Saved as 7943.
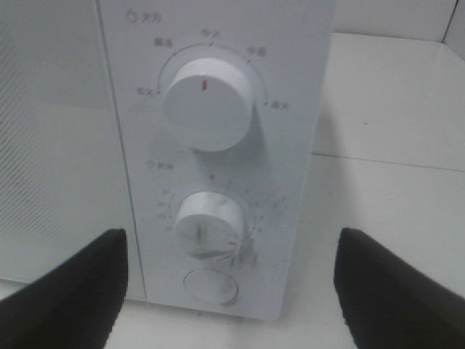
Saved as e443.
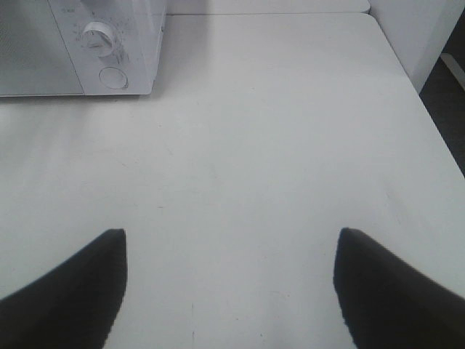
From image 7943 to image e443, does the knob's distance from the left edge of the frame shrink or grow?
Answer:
shrink
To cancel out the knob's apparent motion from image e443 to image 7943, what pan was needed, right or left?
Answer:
right
